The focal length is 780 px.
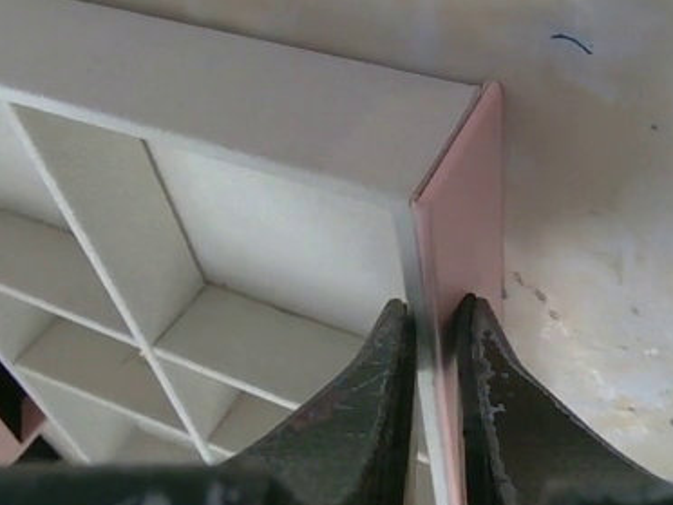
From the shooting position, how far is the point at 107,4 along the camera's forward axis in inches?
6.48

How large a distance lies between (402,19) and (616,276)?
6.3 cm

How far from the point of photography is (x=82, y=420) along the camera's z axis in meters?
0.283

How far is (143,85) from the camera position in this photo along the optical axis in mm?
139

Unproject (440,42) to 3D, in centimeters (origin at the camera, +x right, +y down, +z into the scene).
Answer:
(1.7, -3.5, 12.6)

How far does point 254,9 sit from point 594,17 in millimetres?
64

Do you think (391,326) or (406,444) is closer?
(406,444)

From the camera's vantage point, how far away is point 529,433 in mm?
83

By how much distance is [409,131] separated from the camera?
0.122 metres

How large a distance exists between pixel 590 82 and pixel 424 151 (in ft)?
0.093

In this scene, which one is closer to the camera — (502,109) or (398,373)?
(398,373)

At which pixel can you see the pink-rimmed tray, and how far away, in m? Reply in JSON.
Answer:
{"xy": [131, 75], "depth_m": 0.141}

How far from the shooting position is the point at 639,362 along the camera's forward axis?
161mm

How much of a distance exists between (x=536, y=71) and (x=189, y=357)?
4.83 inches

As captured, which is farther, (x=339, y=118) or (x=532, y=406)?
(x=339, y=118)

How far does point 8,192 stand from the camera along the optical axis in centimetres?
23.1

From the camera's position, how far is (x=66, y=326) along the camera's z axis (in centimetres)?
27.0

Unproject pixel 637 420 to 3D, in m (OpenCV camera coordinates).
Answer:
(0.071, 0.040, 0.178)
